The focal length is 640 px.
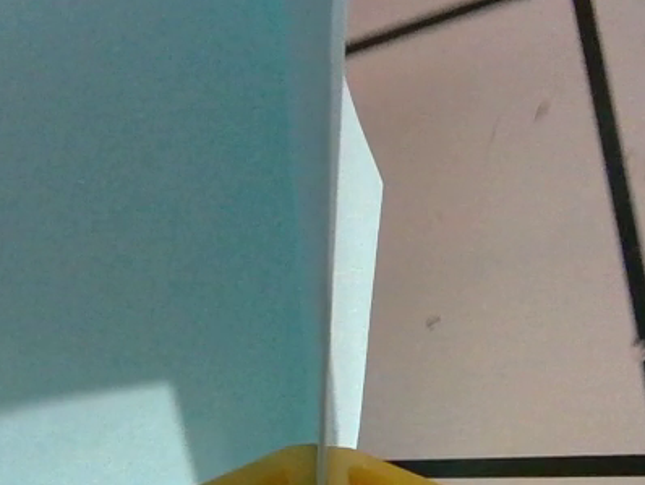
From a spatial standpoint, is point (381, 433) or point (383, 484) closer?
point (383, 484)

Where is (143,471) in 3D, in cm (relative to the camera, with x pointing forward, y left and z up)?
(14.5, 4.1, -5.2)

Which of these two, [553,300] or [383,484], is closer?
[383,484]

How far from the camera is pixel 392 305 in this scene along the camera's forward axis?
14.7 centimetres

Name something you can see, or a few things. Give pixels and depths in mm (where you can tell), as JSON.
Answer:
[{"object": "plane", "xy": [68, 145]}, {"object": "counter", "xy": [506, 260], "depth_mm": 136}]

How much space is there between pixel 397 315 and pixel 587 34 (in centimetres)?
7.2

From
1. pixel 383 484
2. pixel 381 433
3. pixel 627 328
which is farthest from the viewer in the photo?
pixel 381 433

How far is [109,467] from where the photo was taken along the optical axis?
144 mm

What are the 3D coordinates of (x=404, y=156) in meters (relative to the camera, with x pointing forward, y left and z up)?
(0.150, -0.019, 0.020)

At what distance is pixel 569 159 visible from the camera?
0.132m

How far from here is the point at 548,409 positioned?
0.129 metres

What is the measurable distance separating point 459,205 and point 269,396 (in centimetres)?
6.0

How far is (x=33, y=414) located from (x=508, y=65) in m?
0.130

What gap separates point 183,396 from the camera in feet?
0.464

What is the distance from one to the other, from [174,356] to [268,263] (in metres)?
0.029

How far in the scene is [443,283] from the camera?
0.466 ft

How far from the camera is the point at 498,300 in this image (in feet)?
0.445

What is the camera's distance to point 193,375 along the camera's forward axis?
0.141m
